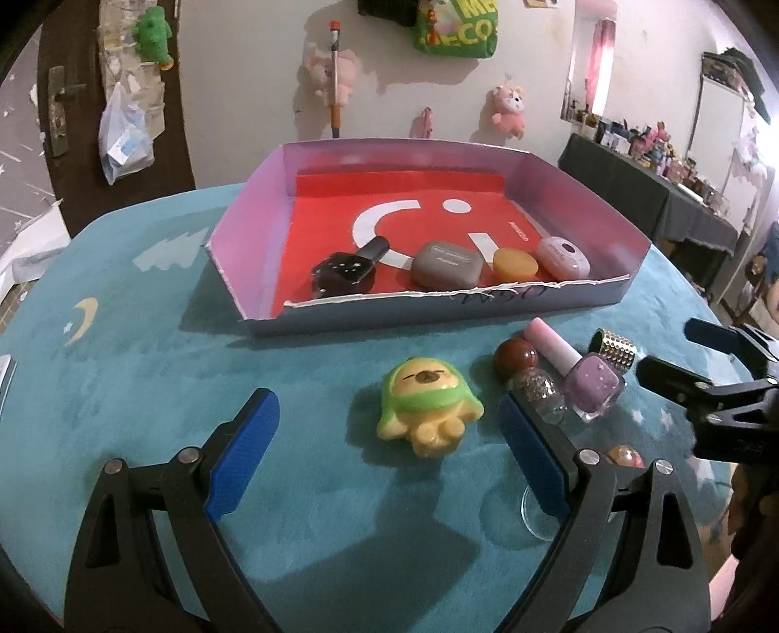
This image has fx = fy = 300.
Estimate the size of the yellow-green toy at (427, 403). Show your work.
True size ≈ 4.0 cm
Edge pixels: (398, 439), (456, 369)
Size in the image = √((456 - 398)² + (439 - 369)²) = 91 px
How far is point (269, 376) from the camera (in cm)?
15.9
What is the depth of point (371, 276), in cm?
19.6
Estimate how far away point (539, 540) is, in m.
0.096
